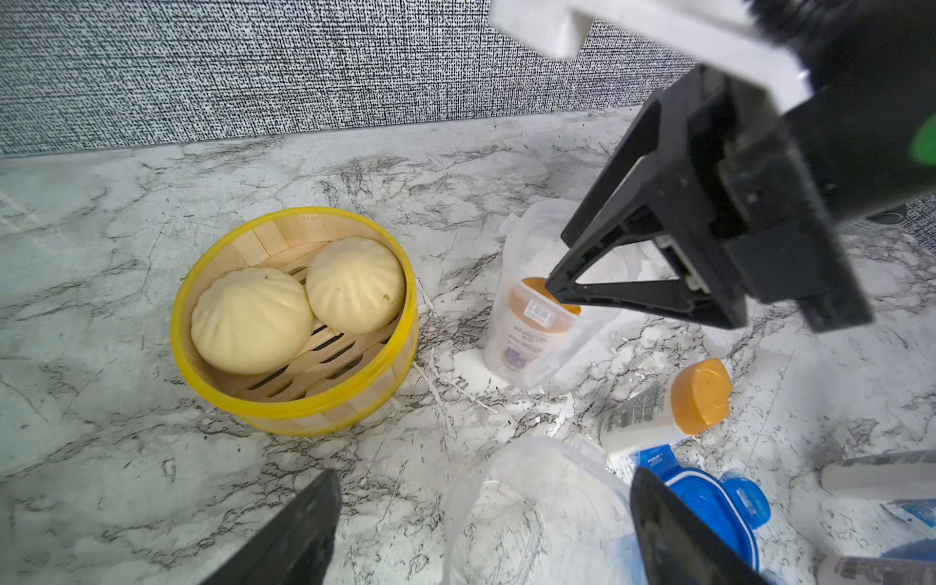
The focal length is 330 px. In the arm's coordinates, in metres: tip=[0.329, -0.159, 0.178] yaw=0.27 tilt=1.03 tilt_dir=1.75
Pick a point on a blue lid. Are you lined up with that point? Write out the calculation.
Blue lid: at (729, 504)
Going straight down, the gripper lands at: (447, 502)
Error right in the image ≈ 0.216 m
Error up in the image ≈ -0.003 m
Image right, in the arm's axes = (cos(yaw), sin(yaw)) = (cos(0.27), sin(0.27)) = (0.964, 0.267)
Image up, in the arm's axes = (-sin(yaw), cos(yaw)) = (-0.267, 0.964)
Move = error right × image right + error up × image up = 0.216 × (0.964, 0.267) + (-0.003) × (-0.267, 0.964) = (0.209, 0.055) m
Goal = tip + move = (0.329, -0.159) + (0.209, 0.055) = (0.538, -0.104) m
Distance to move = √(0.209² + 0.055²) = 0.216 m
Lined up (within 0.02 m)? 0.216 ≥ 0.02, so no
